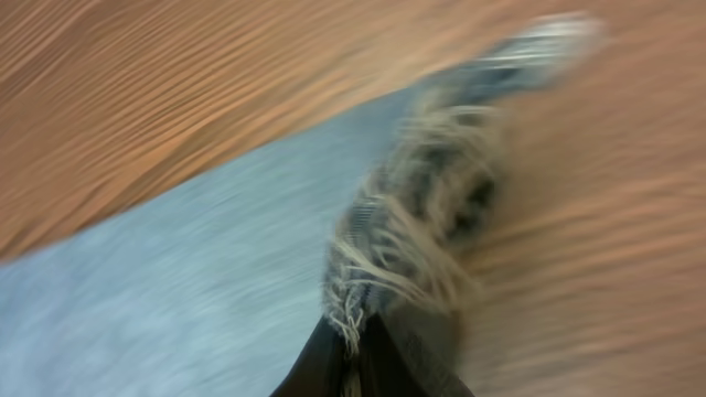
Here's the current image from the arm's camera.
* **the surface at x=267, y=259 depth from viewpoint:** 21.0cm
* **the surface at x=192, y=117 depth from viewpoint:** 21.4cm
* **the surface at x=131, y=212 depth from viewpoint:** 23.0cm
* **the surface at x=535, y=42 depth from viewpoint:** 16.8cm
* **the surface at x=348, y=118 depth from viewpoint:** 19.2cm
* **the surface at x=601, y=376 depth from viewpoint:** 17.3cm
